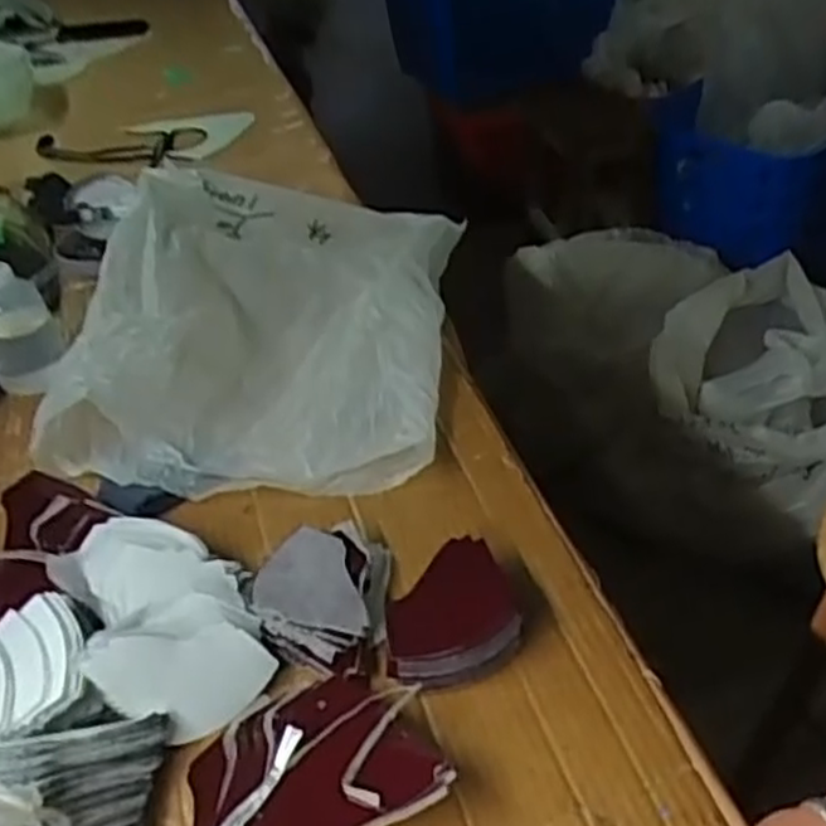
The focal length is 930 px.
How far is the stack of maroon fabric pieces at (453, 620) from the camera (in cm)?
61.8
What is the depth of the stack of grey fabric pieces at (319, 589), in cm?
63.4
